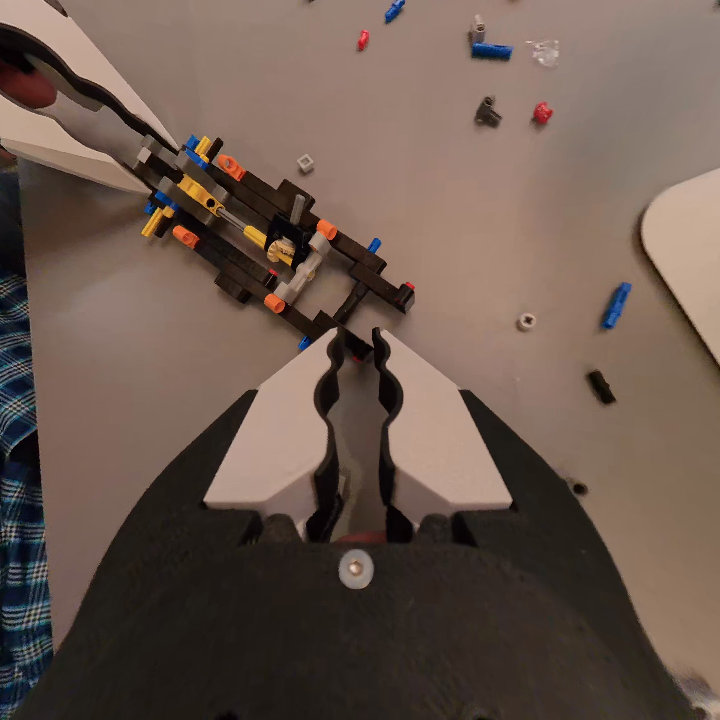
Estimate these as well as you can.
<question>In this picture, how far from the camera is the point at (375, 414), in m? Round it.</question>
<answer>0.16 m</answer>
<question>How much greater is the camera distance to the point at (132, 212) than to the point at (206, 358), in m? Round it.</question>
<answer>0.03 m</answer>
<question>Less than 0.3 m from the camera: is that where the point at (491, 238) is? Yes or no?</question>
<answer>yes</answer>
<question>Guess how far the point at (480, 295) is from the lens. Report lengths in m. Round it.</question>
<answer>0.16 m</answer>
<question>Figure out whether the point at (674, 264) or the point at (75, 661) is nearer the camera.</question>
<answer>the point at (75, 661)</answer>
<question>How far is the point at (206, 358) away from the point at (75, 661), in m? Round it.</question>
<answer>0.15 m</answer>
